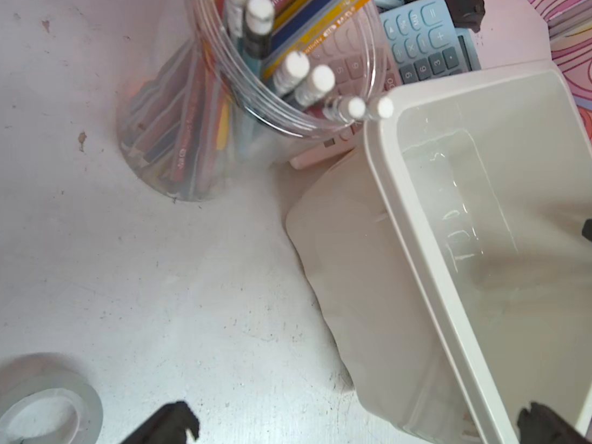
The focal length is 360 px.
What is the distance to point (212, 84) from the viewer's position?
0.430 ft

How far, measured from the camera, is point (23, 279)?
8.12 inches

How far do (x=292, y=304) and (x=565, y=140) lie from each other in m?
0.310

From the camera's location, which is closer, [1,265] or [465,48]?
[1,265]

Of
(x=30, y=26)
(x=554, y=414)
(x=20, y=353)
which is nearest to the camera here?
(x=554, y=414)

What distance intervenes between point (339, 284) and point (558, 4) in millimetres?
864

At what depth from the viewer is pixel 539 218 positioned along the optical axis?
1.205ft

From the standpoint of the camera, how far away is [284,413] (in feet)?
0.889

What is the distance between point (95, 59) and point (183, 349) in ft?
0.567

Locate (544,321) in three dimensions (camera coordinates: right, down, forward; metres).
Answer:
(0.244, 0.092, 0.325)

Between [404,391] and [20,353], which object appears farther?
[404,391]

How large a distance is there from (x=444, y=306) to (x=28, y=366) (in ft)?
0.686

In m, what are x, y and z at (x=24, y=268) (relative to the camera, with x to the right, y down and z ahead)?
(-0.135, 0.022, 0.207)

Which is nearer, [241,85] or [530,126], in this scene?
[241,85]

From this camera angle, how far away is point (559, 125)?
0.330 metres

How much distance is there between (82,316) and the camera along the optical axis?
21.7cm

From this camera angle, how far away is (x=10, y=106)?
213mm

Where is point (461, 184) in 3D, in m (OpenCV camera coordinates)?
(0.198, -0.042, 0.408)

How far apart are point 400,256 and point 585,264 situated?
0.973 feet

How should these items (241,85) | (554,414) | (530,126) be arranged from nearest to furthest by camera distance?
(554,414) < (241,85) < (530,126)

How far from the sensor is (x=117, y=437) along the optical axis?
217mm

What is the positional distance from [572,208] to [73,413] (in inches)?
17.26

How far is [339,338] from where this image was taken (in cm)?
28.3
